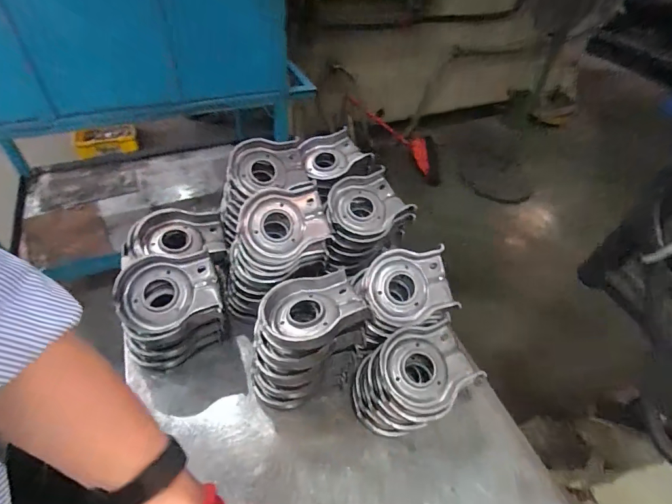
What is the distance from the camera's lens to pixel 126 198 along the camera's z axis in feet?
5.549

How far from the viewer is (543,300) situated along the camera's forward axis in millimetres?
1550

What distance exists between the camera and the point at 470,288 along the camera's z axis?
162.0 centimetres

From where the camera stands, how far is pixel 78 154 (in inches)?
69.26

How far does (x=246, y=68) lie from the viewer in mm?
1159

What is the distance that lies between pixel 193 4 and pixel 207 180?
846 millimetres

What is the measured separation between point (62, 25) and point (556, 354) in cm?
187.9

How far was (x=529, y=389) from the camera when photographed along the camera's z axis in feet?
4.564

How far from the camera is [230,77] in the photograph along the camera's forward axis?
1.153 m

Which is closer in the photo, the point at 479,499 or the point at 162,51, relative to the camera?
the point at 479,499

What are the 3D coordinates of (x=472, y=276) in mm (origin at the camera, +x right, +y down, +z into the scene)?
(585, 105, 1634)

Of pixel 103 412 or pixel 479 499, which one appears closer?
pixel 103 412

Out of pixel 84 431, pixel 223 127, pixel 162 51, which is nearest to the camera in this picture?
pixel 84 431

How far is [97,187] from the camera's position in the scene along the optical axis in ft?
5.611

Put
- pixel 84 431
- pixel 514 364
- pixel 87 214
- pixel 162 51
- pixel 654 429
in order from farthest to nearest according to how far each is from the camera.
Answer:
1. pixel 87 214
2. pixel 514 364
3. pixel 162 51
4. pixel 654 429
5. pixel 84 431

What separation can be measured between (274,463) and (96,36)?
3.877 ft

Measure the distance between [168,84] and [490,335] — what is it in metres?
1.445

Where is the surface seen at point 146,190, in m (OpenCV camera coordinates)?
(-0.866, -0.283, 1.742)

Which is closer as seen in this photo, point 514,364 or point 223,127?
point 514,364

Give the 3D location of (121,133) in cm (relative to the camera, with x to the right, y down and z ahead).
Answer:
(-107.3, -59.5, 190.8)

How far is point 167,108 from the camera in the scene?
3.890ft

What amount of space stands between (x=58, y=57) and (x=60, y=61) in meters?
0.011

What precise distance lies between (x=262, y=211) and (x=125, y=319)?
0.225m
